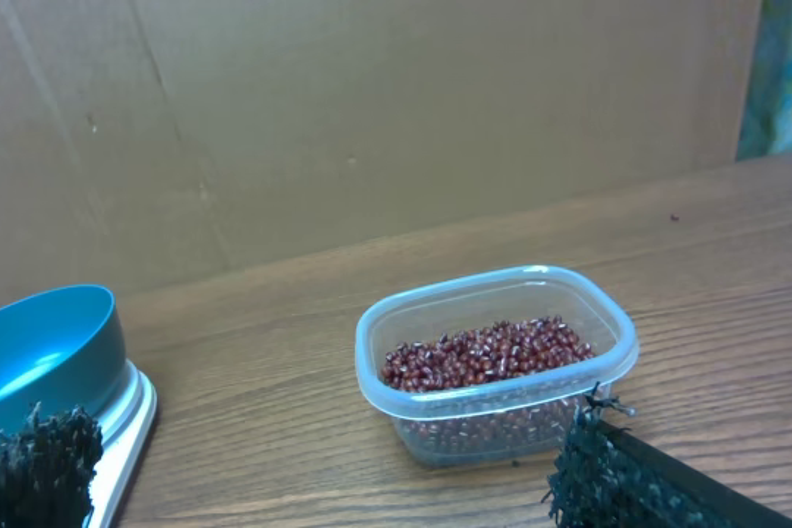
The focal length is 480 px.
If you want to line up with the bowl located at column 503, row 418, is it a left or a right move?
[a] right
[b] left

[a]

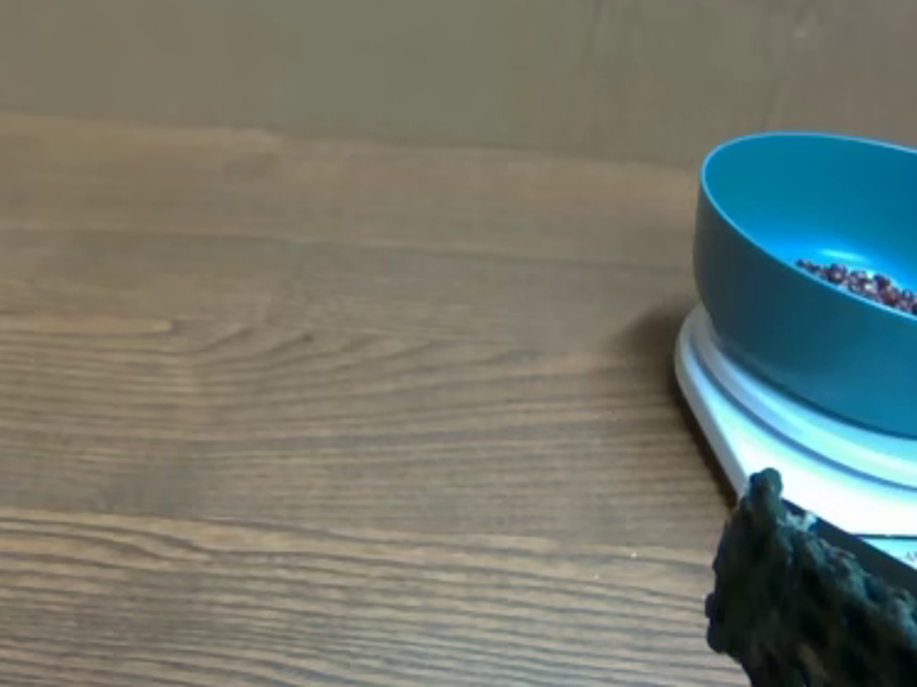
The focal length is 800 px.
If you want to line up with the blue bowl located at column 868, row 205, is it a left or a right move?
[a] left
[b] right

[b]

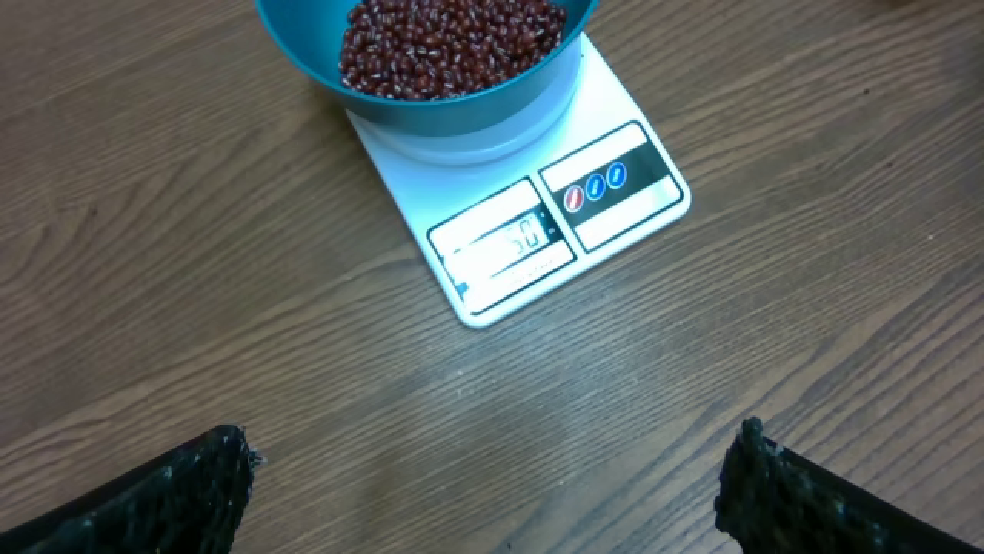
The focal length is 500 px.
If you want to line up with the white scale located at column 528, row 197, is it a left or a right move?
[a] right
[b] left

[a]

